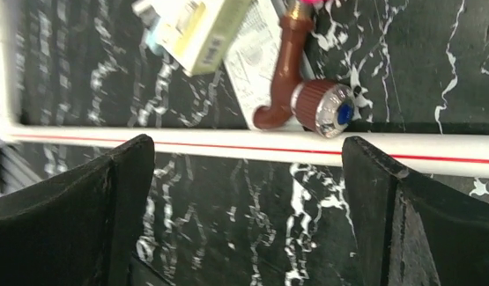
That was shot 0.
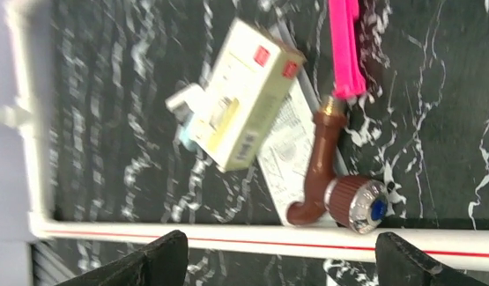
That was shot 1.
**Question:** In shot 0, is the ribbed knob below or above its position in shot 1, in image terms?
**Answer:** above

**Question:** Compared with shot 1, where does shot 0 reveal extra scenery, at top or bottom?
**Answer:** bottom

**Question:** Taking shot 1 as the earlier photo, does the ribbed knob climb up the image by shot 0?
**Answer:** yes

